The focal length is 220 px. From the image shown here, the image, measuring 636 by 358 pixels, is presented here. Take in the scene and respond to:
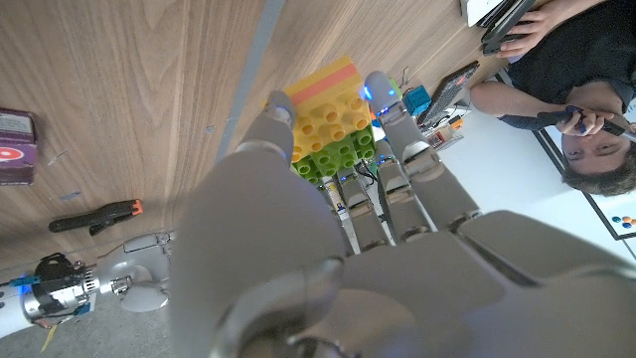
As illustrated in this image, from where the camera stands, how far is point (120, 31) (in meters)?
0.187

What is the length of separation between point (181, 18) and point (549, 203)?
222.5 cm

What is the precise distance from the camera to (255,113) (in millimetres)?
359

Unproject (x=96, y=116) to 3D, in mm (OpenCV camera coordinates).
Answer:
(-246, -74, 244)

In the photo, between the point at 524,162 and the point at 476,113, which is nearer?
the point at 524,162

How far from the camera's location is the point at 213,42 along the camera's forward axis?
0.229m

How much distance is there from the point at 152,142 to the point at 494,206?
7.379 feet

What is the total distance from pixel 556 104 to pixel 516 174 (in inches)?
44.08

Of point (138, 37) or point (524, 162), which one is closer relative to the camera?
point (138, 37)

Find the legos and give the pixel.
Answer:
(330, 129)

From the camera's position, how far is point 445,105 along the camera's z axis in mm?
914

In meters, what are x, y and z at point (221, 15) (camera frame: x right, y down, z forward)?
(-0.093, -0.153, 0.210)

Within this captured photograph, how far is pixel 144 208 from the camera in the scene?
46.4 cm

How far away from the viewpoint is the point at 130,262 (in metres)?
0.391

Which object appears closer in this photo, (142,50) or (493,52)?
(142,50)

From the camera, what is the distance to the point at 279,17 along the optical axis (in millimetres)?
237

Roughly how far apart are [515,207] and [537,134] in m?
0.590

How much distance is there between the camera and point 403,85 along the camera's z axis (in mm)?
620
